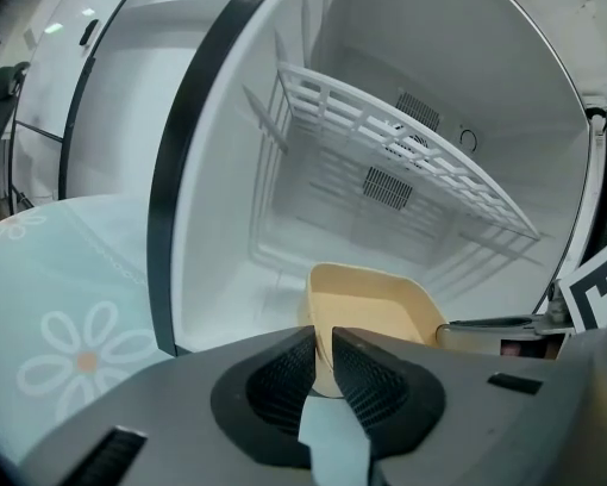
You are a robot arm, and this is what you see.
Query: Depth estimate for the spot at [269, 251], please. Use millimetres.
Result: Its depth is about 303 mm.
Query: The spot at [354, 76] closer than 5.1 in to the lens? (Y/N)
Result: N.
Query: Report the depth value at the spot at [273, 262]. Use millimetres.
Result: Its depth is about 294 mm.
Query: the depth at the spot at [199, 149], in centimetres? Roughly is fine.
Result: About 8 cm.
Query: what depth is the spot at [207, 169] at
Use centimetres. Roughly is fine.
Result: Close to 9 cm.
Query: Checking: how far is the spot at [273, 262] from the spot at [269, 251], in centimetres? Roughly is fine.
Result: It comes to 2 cm.
